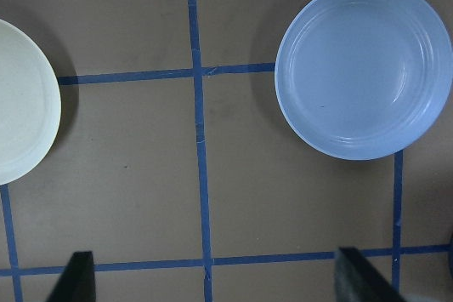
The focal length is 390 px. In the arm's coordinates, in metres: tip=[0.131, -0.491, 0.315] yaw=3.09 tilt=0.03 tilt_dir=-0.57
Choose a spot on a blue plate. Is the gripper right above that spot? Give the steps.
Blue plate: pixel (365, 60)
Where the gripper would land: (199, 142)
Offset right in the picture: about 0.195 m
Offset up in the picture: about 0.096 m
Picture right, in the arm's axes = (cos(yaw), sin(yaw)) = (cos(3.09), sin(3.09)) = (-0.999, 0.052)
Picture up, in the arm's axes = (-sin(yaw), cos(yaw)) = (-0.052, -0.999)
Move = offset right * picture right + offset up * picture up = 0.195 * (-0.999, 0.052) + 0.096 * (-0.052, -0.999) = (-0.200, -0.086) m
Target = tip + move = (0.131, -0.491) + (-0.200, -0.086) = (-0.069, -0.577) m
Distance to move = sqrt((-0.200)^2 + (-0.086)^2) = 0.218 m
Lined up (within 0.02 m)? 0.218 >= 0.02, so no
